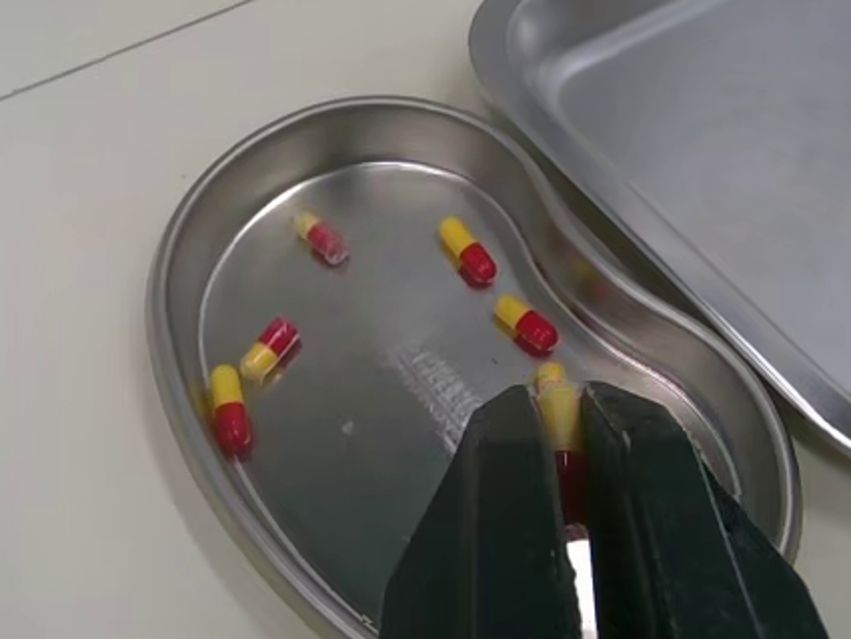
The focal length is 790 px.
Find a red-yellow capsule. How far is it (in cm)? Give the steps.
Position in the image: (533, 329)
Endpoints: (499, 299), (551, 351)
Apparent size = √((551 − 499)² + (351 − 299)²) = 74 px
Physical size ≈ 2.1 cm
Distance from the camera = focal length × physical size / apparent size = 790 × 2.1 / 74 = 22.4 cm
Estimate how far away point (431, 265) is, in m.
0.230
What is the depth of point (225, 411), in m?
0.194
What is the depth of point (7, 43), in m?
0.279
